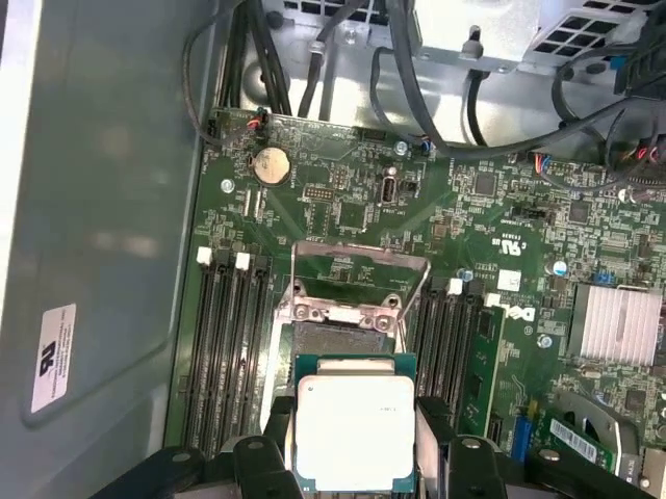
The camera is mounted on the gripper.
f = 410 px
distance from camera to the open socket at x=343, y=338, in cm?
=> 23.5
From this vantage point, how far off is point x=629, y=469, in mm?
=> 174
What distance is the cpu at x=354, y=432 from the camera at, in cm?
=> 14.7
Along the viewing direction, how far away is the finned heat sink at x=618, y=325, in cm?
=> 23.3
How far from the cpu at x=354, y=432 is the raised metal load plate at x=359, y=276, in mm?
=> 106
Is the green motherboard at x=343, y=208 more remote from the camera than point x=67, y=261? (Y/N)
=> Y
